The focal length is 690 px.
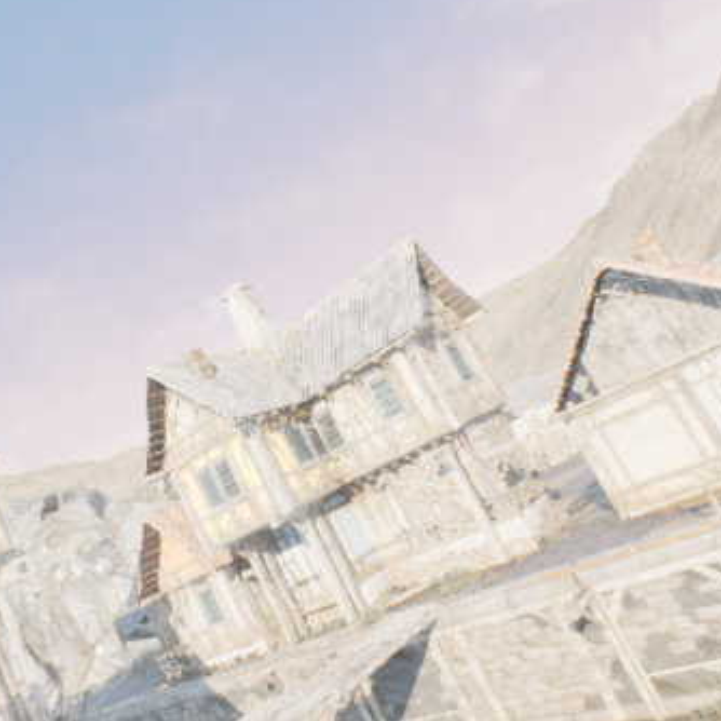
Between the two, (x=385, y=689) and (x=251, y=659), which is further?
(x=251, y=659)

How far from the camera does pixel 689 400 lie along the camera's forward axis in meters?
18.0

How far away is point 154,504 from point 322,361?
3866 cm

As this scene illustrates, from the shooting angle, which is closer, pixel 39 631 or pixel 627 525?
pixel 627 525

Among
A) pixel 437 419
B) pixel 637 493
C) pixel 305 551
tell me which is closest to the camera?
pixel 637 493

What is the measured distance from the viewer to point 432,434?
21.0 meters

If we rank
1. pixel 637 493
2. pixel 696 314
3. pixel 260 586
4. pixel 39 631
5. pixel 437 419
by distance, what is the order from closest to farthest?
pixel 696 314, pixel 637 493, pixel 437 419, pixel 260 586, pixel 39 631

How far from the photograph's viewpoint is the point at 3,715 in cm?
1938

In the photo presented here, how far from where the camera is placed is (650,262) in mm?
19821

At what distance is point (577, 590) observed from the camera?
16109mm

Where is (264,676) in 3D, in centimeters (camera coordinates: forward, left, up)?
(2043, 301, -964)

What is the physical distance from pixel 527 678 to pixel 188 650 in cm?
1678

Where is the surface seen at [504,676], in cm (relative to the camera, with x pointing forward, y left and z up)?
(1740, -335, -777)

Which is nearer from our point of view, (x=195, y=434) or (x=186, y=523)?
(x=195, y=434)

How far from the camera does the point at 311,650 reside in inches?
803

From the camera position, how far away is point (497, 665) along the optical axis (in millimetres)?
17445

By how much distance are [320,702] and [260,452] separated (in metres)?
8.05

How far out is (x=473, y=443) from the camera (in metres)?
21.1

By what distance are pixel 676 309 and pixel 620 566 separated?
6.28 metres

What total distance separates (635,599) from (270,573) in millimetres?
11781

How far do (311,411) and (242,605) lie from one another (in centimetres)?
773

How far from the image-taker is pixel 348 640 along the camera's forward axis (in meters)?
19.7

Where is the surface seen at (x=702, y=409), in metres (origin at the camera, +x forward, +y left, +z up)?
(17.90, -7.89, -1.22)
